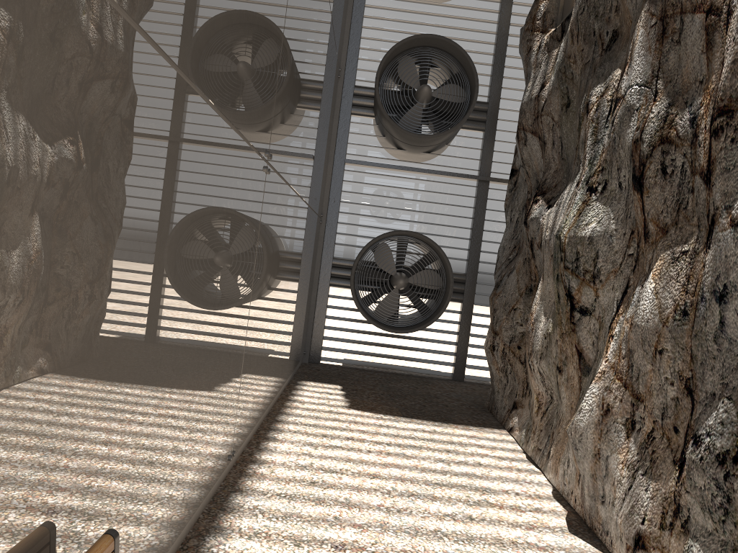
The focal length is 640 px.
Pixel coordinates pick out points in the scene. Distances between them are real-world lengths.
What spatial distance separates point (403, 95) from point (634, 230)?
7.00 metres

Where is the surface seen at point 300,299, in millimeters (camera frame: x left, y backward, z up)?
(978, -9083, -323)

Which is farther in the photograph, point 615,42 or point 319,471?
point 615,42

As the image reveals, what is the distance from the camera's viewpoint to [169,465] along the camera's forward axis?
10.8ft

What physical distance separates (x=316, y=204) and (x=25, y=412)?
8077mm

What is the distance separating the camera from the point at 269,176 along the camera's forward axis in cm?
520

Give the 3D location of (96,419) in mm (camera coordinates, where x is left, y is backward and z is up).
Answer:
(961, -2258, -506)

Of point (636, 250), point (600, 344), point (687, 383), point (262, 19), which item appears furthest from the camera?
point (600, 344)

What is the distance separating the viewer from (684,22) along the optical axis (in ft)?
14.7

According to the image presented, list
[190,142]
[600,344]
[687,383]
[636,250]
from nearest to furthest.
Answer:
[190,142], [687,383], [636,250], [600,344]

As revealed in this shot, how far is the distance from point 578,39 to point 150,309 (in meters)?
5.73

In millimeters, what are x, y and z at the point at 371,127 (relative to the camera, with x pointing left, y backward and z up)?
(-45, -11322, 2636)

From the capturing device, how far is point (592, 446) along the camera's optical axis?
478 cm

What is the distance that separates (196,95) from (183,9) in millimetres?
418

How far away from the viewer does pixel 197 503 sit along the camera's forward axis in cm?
405

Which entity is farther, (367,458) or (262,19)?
(367,458)

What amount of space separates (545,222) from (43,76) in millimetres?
6234

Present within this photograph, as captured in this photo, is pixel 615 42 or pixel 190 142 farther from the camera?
pixel 615 42

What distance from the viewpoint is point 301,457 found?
5851 millimetres

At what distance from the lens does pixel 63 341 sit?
192cm

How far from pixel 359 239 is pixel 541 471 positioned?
5946 mm

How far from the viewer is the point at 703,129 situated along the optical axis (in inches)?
157

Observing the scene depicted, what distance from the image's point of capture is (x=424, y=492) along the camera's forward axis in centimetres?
534
